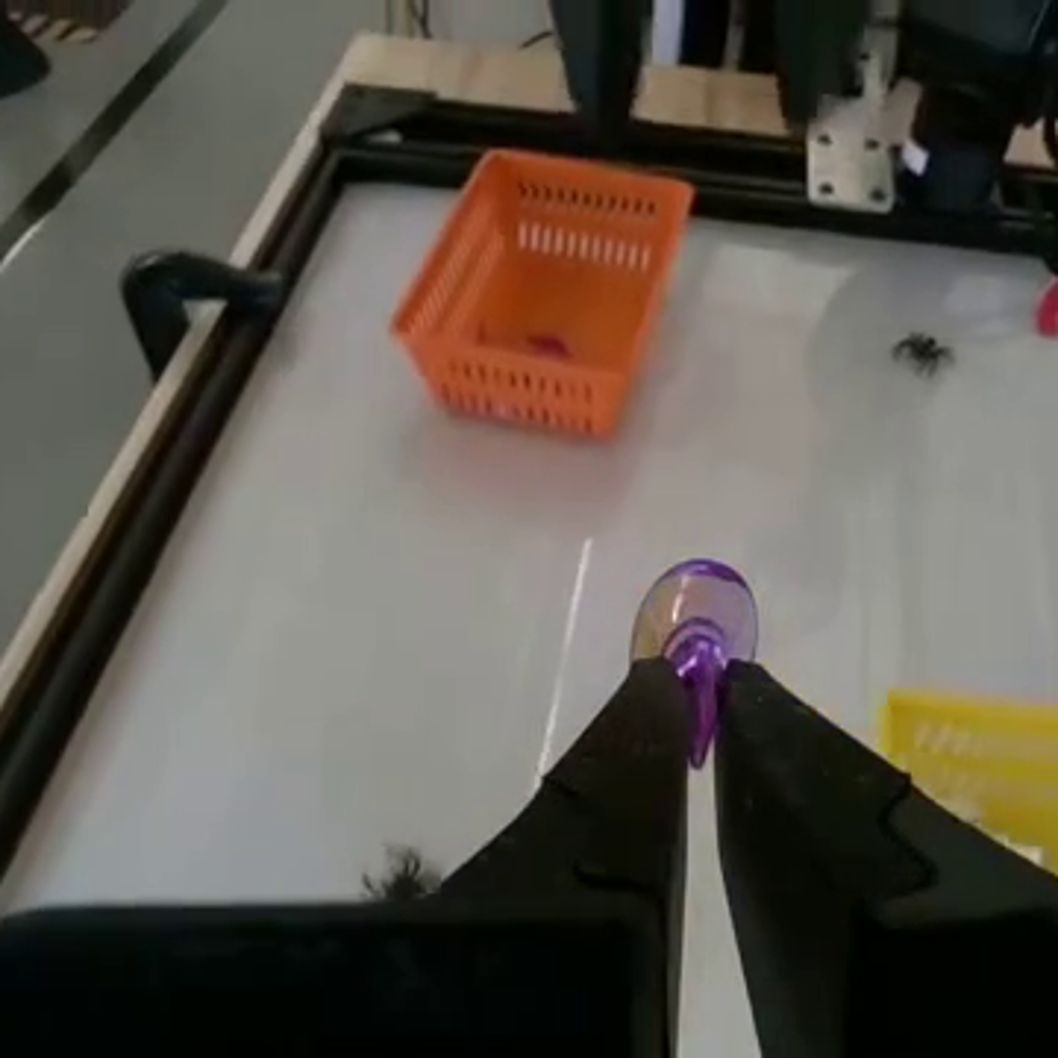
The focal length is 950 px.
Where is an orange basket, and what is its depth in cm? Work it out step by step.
Pixel: (524, 321)
Endpoints: (434, 253), (650, 322)
Apparent size = sqrt((650 - 434)^2 + (322 - 253)^2) = 227 px
Real size: about 11.9 cm
Distance from the camera = focal length * real size / apparent size = 950 * 11.9 / 227 = 49.8 cm
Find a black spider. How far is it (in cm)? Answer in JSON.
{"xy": [921, 351], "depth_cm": 50.4}
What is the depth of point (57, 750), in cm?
35.3
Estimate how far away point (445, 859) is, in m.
0.34
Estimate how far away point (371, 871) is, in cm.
33.3
